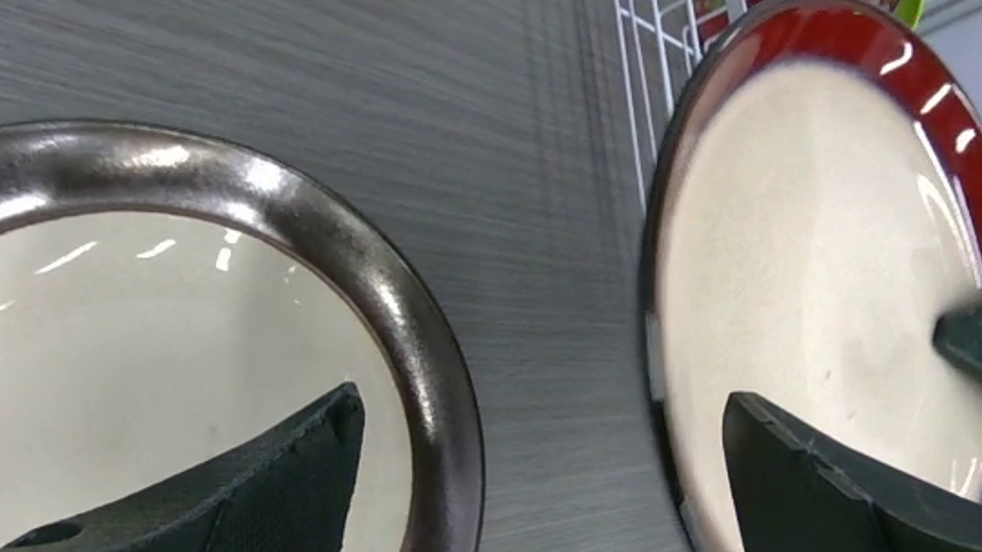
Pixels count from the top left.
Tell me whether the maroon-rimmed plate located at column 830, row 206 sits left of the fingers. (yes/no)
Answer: no
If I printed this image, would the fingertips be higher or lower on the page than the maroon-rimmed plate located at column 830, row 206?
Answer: Lower.
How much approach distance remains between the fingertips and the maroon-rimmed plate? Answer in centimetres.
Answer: Approx. 8.3 cm.
